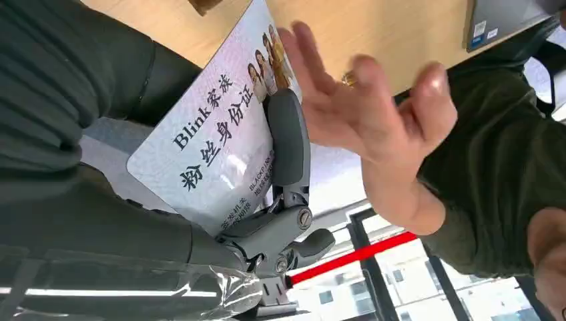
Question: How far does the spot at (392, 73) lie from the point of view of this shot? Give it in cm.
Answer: 51.5 cm.

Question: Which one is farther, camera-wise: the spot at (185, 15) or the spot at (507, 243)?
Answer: The spot at (507, 243).

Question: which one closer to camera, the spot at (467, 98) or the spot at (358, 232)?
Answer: The spot at (467, 98).

